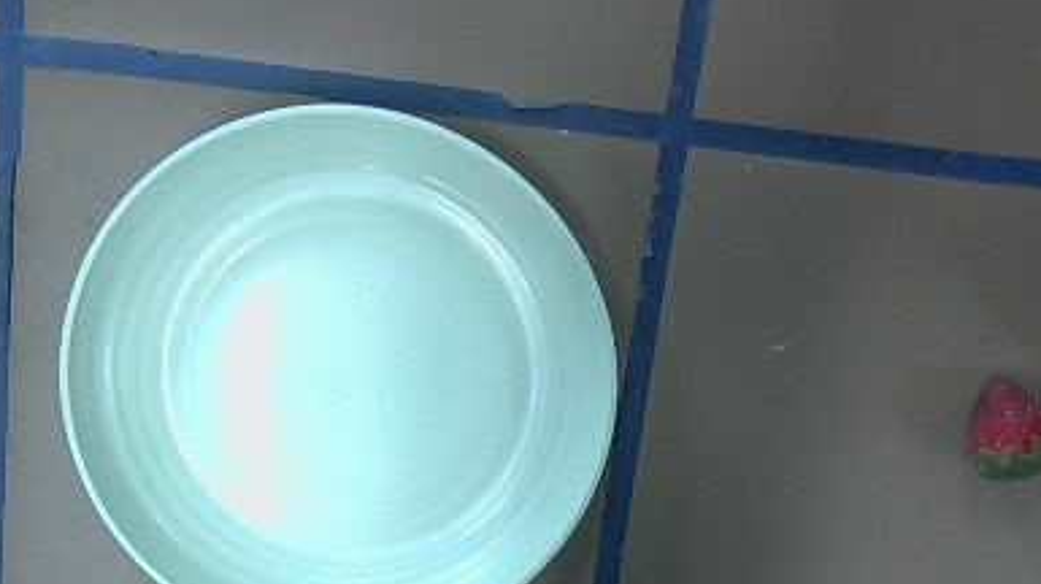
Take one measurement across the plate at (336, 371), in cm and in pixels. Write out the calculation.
Actual size ≈ 19.6 cm
Opposite edges: (60, 378), (615, 378)
Size in the image = 615 − 60 = 555 px
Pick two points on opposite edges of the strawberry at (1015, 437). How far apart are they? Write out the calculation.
Actual size ≈ 3.4 cm
Opposite edges: (1015, 385), (1015, 477)
Size in the image = 477 − 385 = 92 px
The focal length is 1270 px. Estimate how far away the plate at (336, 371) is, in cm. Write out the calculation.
Depth = focal length × actual size / size in the image = 1270 × 19.6 / 555 = 44.9 cm
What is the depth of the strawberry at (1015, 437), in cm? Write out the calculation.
Depth = focal length × actual size / size in the image = 1270 × 3.4 / 92 = 46.9 cm
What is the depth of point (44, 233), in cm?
45.6
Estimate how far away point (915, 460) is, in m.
0.482
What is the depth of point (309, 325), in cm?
45.9
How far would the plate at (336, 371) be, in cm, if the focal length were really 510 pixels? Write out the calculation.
Depth = focal length × actual size / size in the image = 510 × 19.6 / 555 = 18.0 cm
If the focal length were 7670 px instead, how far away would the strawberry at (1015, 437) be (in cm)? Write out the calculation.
Depth = focal length × actual size / size in the image = 7670 × 3.4 / 92 = 283.5 cm
